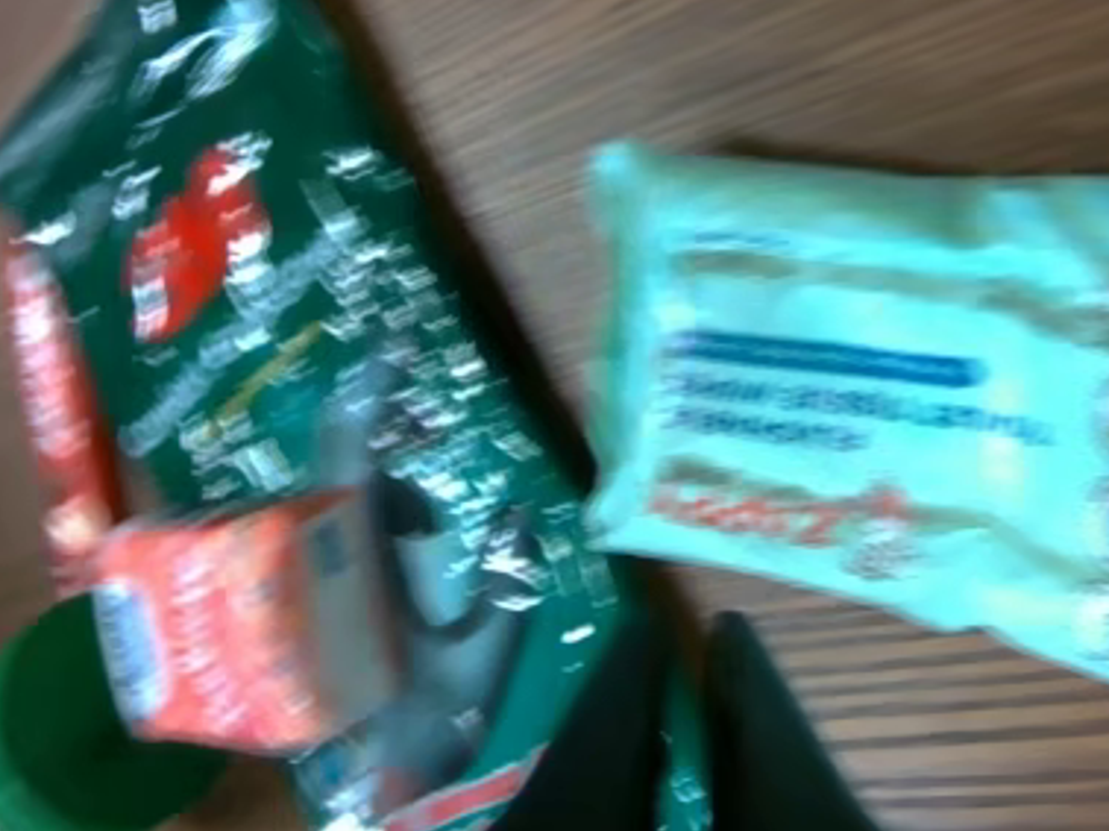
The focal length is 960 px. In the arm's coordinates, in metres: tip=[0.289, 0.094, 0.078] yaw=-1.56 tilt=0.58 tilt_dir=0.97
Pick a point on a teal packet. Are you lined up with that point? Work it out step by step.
Teal packet: at (972, 386)
Spot straight below the gripper: (881, 484)
Offset right in the image ≈ 0.014 m
Offset up in the image ≈ 0.018 m
Image right, in the arm's axes = (cos(yaw), sin(yaw)) = (cos(-1.56), sin(-1.56)) = (0.011, -1.000)
Image up, in the arm's axes = (-sin(yaw), cos(yaw)) = (1.000, 0.011)
Move = offset right · image right + offset up · image up = 0.014 · (0.011, -1.000) + 0.018 · (1.000, 0.011) = (0.018, -0.014) m
New position = tip + move = (0.289, 0.094) + (0.018, -0.014) = (0.307, 0.080) m
Distance to move = √(0.018² + (-0.014)²) = 0.023 m
Lined up (within 0.02 m)? 0.023 ≥ 0.02, so no
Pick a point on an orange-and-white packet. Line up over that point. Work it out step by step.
Orange-and-white packet: at (247, 656)
Spot straight below the gripper: (881, 484)
Offset right in the image ≈ -0.140 m
Offset up in the image ≈ -0.057 m
Image right, in the arm's axes = (cos(yaw), sin(yaw)) = (cos(-1.56), sin(-1.56)) = (0.011, -1.000)
Image up, in the arm's axes = (-sin(yaw), cos(yaw)) = (1.000, 0.011)
Move = offset right · image right + offset up · image up = -0.140 · (0.011, -1.000) + (-0.057) · (1.000, 0.011) = (-0.059, 0.139) m
New position = tip + move = (0.289, 0.094) + (-0.059, 0.139) = (0.230, 0.233) m
Distance to move = √((-0.059)² + 0.139²) = 0.151 m
Already lined up (within 0.02 m)? 0.151 ≥ 0.02, so no
